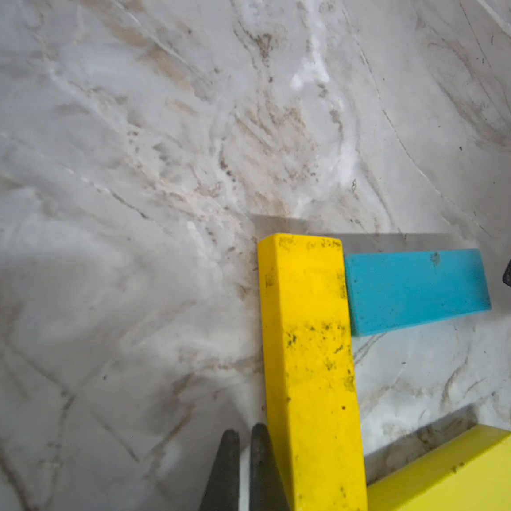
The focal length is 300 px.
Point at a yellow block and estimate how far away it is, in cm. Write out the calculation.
Location: (311, 393)
Edges: (265, 386), (353, 378)
Size in the image = √((353 − 265)² + (386 − 378)²) = 88 px
Real size ≈ 3.1 cm
Depth = focal length × real size ÷ size in the image = 300 × 3.1 ÷ 88 = 10.6 cm
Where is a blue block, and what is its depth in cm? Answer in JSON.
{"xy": [405, 288], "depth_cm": 12.3}
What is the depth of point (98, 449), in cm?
8.4
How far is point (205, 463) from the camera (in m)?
0.095
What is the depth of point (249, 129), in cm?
12.1
